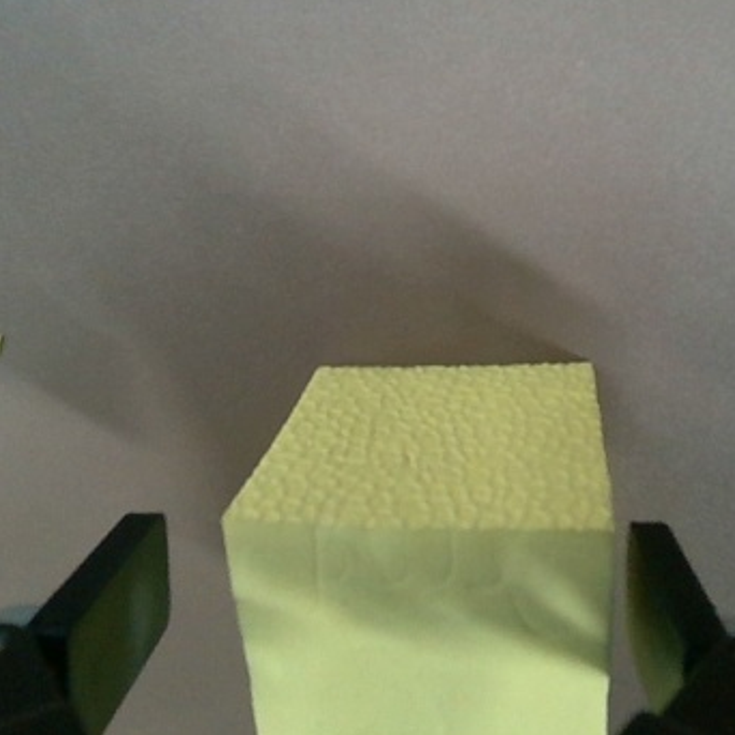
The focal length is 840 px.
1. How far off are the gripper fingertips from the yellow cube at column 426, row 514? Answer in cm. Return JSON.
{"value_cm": 4.2}
